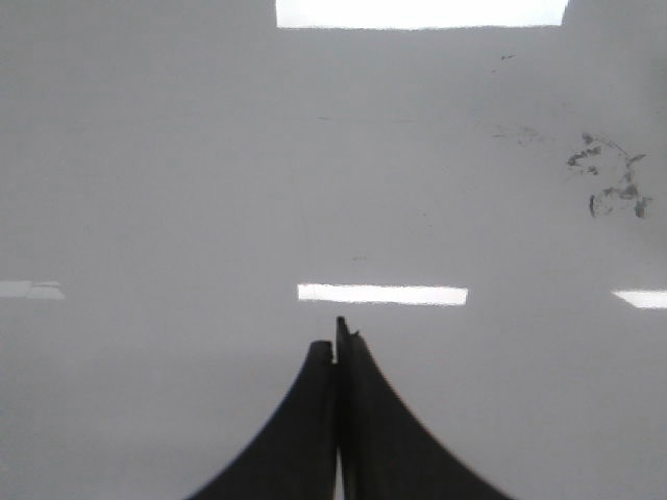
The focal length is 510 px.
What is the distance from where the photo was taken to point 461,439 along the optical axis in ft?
1.058

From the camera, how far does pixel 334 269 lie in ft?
1.122

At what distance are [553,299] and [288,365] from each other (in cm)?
17.8

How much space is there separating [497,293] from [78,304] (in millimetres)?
276

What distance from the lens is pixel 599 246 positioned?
34.2 cm

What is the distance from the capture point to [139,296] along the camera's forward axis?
1.122 feet

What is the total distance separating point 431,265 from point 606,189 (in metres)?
0.129

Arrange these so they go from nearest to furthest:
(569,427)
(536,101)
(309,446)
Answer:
(309,446) → (569,427) → (536,101)

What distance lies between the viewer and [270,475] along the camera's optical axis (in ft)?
0.216

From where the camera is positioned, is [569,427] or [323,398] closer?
[323,398]

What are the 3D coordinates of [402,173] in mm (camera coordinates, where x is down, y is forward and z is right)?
(-45, 353, 50)

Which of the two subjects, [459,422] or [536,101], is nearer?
[459,422]

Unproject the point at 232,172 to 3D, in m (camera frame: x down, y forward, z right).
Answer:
(-0.045, 0.354, -0.067)

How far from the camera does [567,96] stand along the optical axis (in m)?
0.361

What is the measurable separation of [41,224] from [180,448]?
0.177 m

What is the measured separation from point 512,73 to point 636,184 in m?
0.113

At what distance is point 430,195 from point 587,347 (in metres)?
0.139

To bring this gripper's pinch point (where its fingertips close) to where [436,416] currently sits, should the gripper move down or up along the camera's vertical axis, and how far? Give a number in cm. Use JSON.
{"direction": "down", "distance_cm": 8.0}

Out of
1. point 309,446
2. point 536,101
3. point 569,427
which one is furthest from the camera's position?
point 536,101

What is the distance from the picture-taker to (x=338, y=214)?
348 millimetres

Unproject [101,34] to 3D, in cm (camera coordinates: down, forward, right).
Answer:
(-14.6, 37.2, -16.4)

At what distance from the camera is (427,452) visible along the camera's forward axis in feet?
0.233

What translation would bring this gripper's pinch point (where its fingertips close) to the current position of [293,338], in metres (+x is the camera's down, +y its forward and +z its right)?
(0.033, 0.219, -0.027)

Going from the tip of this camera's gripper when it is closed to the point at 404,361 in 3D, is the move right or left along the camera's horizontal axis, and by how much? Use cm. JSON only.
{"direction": "right", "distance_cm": 4.5}

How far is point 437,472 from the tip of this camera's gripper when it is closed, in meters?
0.052

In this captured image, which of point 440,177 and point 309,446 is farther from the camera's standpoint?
point 440,177

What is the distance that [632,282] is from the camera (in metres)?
0.338
